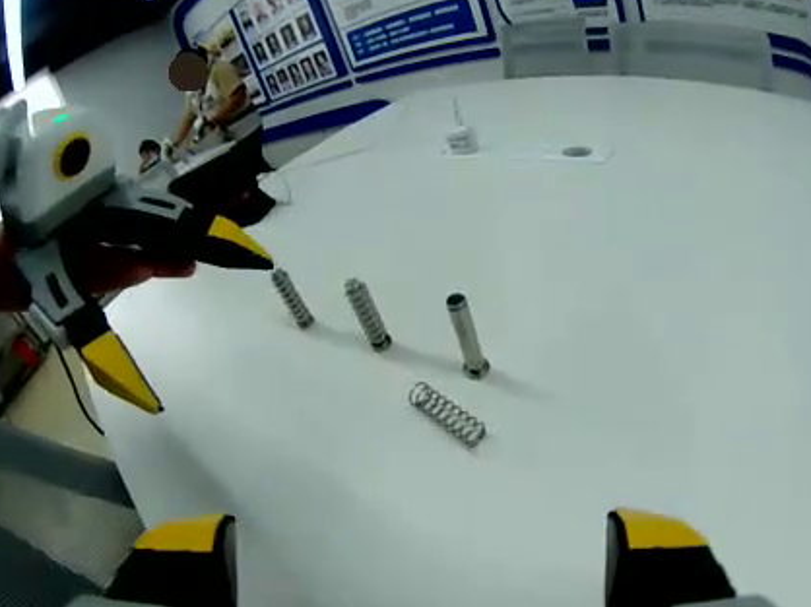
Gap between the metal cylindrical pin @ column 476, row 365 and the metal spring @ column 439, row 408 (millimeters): 23
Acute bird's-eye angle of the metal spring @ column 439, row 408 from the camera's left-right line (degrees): 51
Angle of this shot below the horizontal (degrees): 35
